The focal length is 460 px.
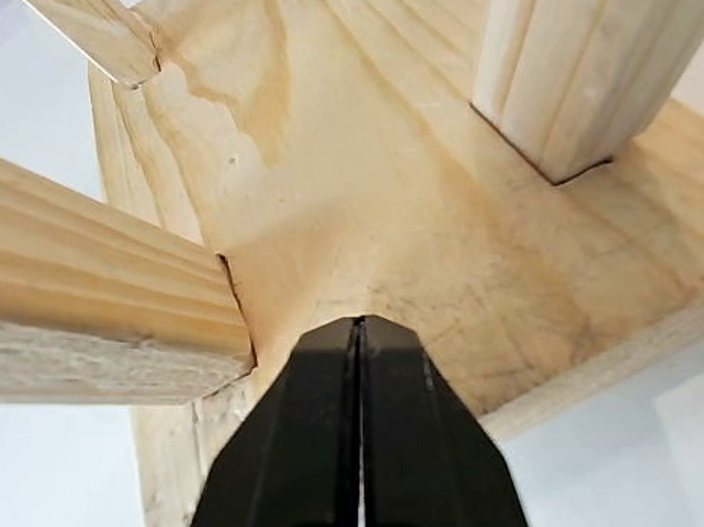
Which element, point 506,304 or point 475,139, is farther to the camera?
point 475,139

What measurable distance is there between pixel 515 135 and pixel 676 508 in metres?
0.10

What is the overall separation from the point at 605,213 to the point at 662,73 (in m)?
0.03

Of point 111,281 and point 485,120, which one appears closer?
point 111,281

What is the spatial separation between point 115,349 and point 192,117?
0.413ft

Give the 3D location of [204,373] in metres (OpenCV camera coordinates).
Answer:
(-0.035, 0.026, 0.106)

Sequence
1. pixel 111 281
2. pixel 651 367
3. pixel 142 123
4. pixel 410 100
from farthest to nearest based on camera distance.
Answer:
1. pixel 142 123
2. pixel 410 100
3. pixel 651 367
4. pixel 111 281

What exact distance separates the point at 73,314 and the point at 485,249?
8.5 centimetres

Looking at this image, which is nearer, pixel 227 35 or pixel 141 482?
pixel 141 482

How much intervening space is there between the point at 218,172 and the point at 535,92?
0.10m

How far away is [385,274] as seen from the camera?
0.12m

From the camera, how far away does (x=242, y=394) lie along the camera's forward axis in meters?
0.11

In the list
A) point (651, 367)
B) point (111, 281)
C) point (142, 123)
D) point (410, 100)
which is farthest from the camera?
point (142, 123)

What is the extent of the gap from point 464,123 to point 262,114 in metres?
0.07

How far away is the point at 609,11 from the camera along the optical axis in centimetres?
8.4

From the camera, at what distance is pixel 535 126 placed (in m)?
0.11

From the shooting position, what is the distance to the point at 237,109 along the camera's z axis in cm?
17.6

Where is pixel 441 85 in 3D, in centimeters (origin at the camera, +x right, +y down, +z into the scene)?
(2.8, -5.4, 14.6)

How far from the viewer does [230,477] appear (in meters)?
0.06

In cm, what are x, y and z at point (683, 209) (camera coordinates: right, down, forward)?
(7.1, -1.1, 9.9)

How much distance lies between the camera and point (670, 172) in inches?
4.10

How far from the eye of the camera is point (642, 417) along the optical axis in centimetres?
10.8

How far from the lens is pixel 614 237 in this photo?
0.10 meters
